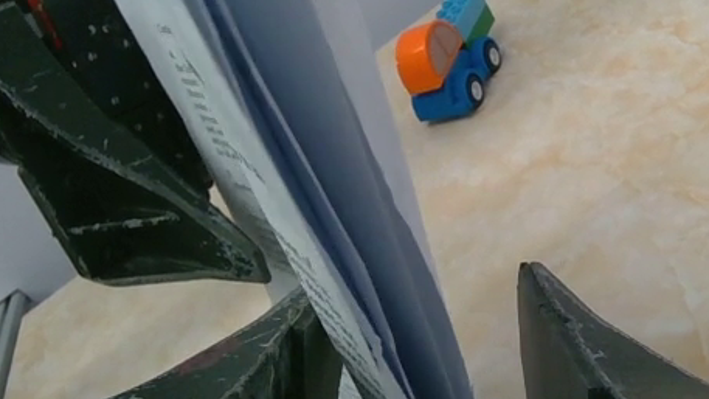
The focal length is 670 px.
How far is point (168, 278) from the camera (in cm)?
23.3
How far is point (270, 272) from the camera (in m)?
0.219
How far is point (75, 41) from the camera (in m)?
0.234
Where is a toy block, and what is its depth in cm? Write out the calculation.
Location: (447, 58)
Endpoints: (436, 18), (472, 112)
Size in pixels = sqrt((472 - 436)^2 + (112 - 18)^2) = 101 px
True size: about 8.3 cm
Distance = focal length * true size / size in pixels = 670 * 8.3 / 101 = 55.1 cm
